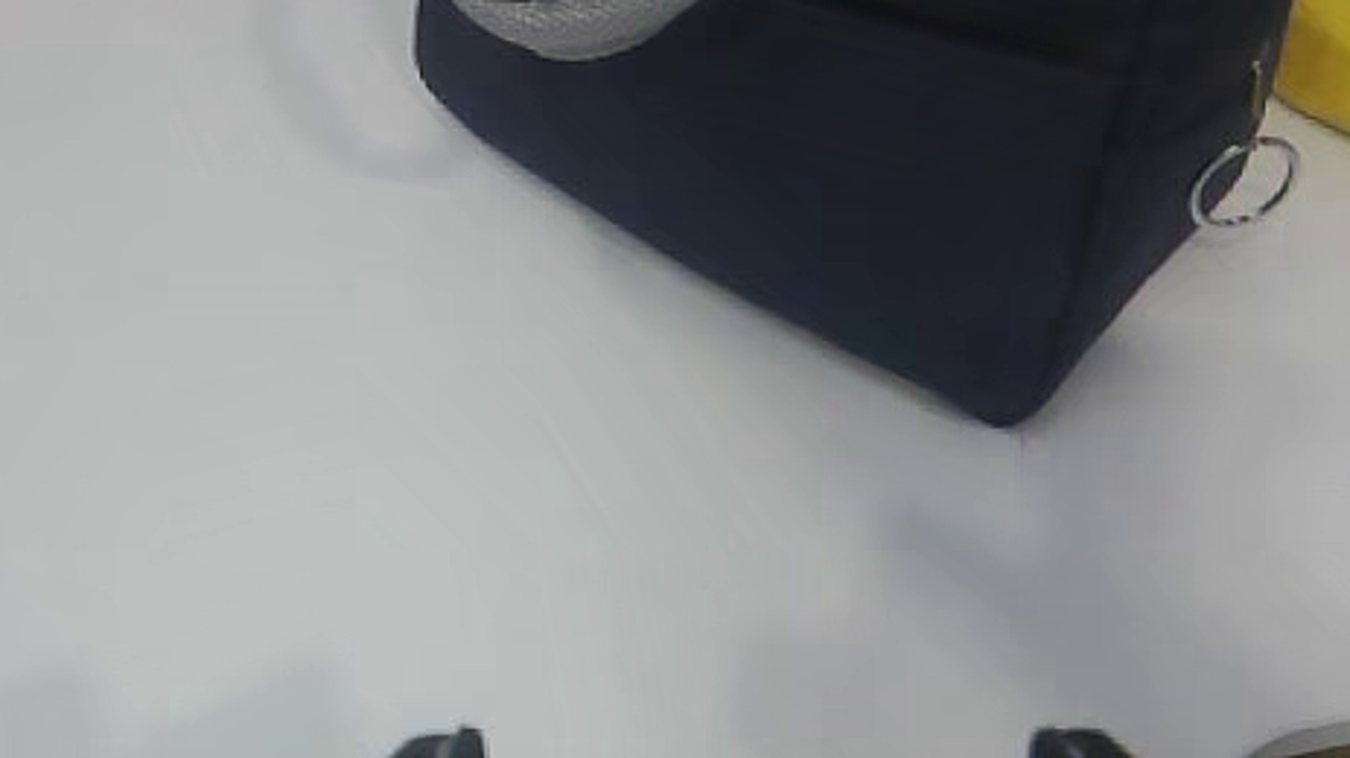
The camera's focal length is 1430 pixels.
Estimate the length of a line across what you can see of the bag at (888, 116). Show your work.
Physical span ≈ 21.6 cm
Endpoints: (450, 116), (1261, 116)
Span in the image = 1261 - 450 = 811 px
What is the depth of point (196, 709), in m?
0.294
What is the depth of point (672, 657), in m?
0.312
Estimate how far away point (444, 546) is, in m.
0.325
